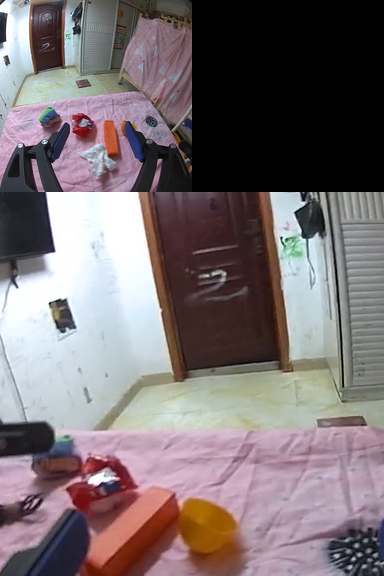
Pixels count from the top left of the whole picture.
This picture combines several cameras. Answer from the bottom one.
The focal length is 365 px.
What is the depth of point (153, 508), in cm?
27.0
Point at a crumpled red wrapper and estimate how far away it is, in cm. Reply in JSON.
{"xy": [101, 488], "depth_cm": 29.6}
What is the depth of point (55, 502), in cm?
32.6
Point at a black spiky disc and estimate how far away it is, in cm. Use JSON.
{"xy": [355, 552], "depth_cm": 22.8}
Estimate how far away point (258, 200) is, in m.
2.211
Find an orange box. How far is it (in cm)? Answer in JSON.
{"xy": [133, 532], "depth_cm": 24.6}
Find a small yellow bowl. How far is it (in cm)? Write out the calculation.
Pixel: (207, 525)
Endpoints: (178, 522), (236, 536)
Apparent size = √((236 − 178)² + (536 − 522)²) = 60 px
Real size ≈ 4.1 cm
Distance from the camera = focal length × real size / apparent size = 365 × 4.1 / 60 = 24.9 cm
